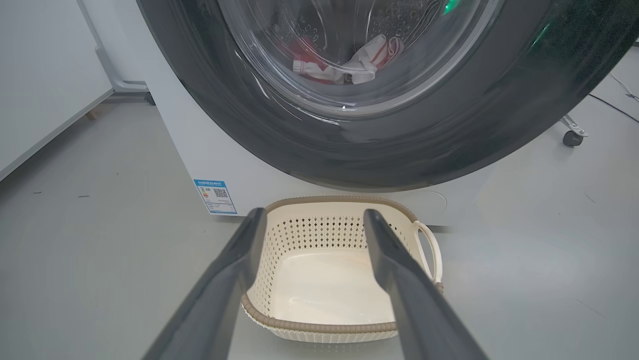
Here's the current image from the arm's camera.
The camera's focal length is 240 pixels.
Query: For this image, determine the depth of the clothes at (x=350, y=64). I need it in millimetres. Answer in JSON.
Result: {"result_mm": 341}
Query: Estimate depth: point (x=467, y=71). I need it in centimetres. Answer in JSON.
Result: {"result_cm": 27.4}
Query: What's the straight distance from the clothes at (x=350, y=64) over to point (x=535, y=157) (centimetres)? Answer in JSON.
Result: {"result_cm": 77.1}
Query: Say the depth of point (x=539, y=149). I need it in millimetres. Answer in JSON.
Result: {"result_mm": 787}
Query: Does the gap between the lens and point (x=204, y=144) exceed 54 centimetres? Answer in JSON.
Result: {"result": false}
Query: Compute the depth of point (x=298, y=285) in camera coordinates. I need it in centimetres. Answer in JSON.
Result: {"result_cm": 43.8}
